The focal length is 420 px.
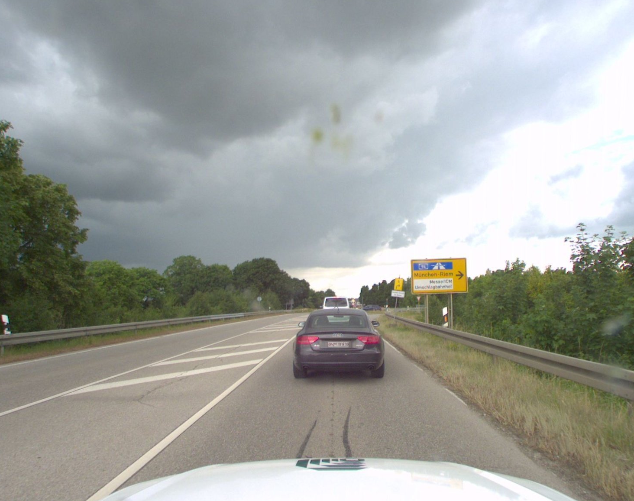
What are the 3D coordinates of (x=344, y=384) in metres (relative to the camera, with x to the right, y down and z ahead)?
(0.52, 2.45, 7.50)

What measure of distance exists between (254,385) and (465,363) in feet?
14.0

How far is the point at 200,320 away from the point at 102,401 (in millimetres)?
23302

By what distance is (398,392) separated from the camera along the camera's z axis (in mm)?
6715

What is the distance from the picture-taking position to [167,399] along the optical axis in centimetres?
655

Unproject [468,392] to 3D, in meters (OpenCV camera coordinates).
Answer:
(2.37, 2.19, 6.30)

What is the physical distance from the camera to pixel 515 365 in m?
8.17

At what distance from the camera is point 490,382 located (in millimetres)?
6327

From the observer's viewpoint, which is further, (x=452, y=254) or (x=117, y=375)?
(x=452, y=254)

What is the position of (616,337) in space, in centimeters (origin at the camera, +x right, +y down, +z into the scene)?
(564, 161, 764)

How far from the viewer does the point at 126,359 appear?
11579 millimetres

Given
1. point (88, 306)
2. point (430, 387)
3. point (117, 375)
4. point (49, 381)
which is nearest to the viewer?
point (430, 387)

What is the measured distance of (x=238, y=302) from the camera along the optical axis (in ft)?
158

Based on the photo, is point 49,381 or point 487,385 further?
point 49,381

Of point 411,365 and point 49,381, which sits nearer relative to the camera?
point 49,381

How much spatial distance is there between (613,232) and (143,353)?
1323 centimetres

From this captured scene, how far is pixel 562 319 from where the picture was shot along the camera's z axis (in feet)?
31.2

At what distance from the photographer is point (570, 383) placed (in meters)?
6.00

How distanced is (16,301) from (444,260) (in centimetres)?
1690

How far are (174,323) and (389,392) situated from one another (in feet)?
65.4

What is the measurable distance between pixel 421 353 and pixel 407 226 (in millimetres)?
8846

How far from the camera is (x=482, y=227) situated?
17863mm

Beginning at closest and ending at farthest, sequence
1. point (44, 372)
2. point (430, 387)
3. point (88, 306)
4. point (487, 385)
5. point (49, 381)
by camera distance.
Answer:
1. point (487, 385)
2. point (430, 387)
3. point (49, 381)
4. point (44, 372)
5. point (88, 306)
